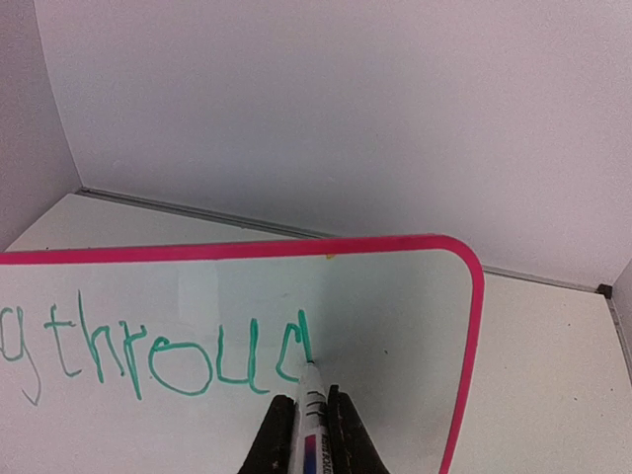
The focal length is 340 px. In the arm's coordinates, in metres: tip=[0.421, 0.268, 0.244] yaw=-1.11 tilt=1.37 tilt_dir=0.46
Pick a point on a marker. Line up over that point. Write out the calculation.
Marker: at (310, 456)
Going straight down, the gripper lands at: (316, 408)
Offset right in the image ~ -0.002 m
Offset up in the image ~ -0.021 m
Image right, in the arm's axes = (cos(yaw), sin(yaw)) = (cos(-1.11), sin(-1.11)) = (0.445, -0.896)
Image up, in the arm's axes = (-sin(yaw), cos(yaw)) = (0.896, 0.445)
Move = offset right * image right + offset up * image up = -0.002 * (0.445, -0.896) + (-0.021) * (0.896, 0.445) = (-0.020, -0.008) m
Goal = tip + move = (0.421, 0.268) + (-0.020, -0.008) = (0.401, 0.260) m
Distance to move = sqrt((-0.020)**2 + (-0.008)**2) = 0.022 m
Already lined up (within 0.02 m)? 0.022 >= 0.02, so no
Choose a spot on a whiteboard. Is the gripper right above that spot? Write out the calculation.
Whiteboard: at (145, 360)
Going straight down, the gripper lands at: (316, 408)
Offset right in the image ~ -0.073 m
Offset up in the image ~ 0.027 m
Image right, in the arm's axes = (cos(yaw), sin(yaw)) = (cos(-1.11), sin(-1.11)) = (0.445, -0.896)
Image up, in the arm's axes = (-sin(yaw), cos(yaw)) = (0.896, 0.445)
Move = offset right * image right + offset up * image up = -0.073 * (0.445, -0.896) + 0.027 * (0.896, 0.445) = (-0.008, 0.077) m
Goal = tip + move = (0.421, 0.268) + (-0.008, 0.077) = (0.413, 0.345) m
Distance to move = sqrt((-0.008)**2 + 0.077**2) = 0.077 m
Lined up (within 0.02 m)? 0.077 >= 0.02, so no
